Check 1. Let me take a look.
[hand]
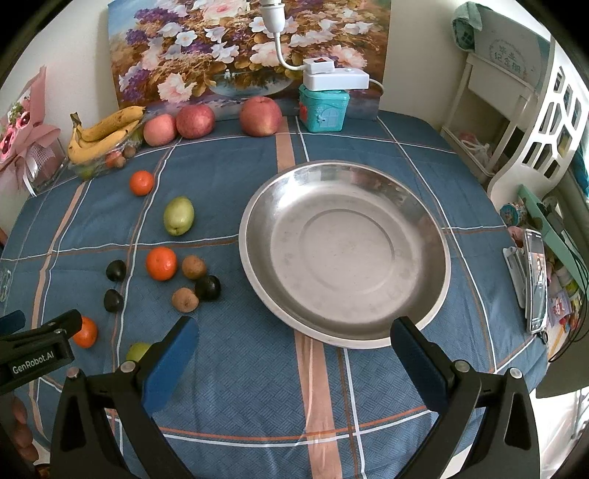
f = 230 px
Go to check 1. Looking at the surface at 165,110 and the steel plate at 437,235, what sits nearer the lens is the steel plate at 437,235.
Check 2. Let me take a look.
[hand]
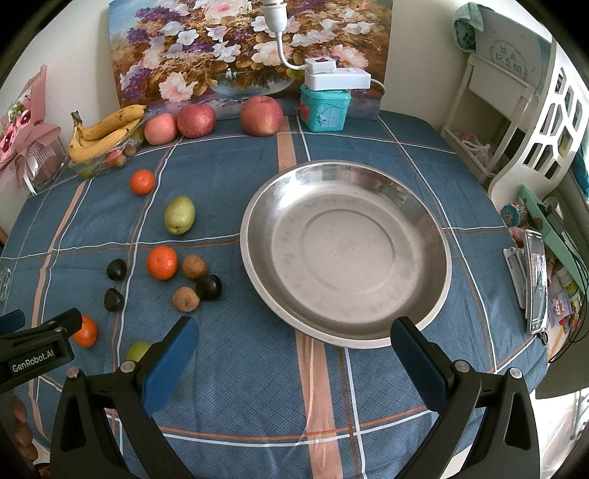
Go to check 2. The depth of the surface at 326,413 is 0.157 m.
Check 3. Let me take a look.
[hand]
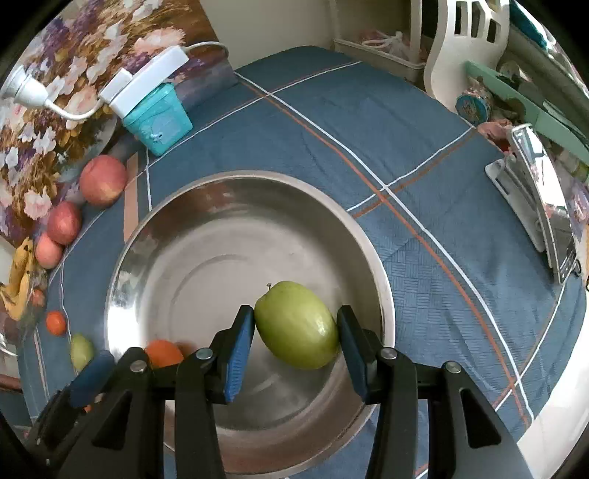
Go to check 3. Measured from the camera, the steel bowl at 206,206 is 0.179 m away.
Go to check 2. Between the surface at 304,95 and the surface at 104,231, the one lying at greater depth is the surface at 304,95.
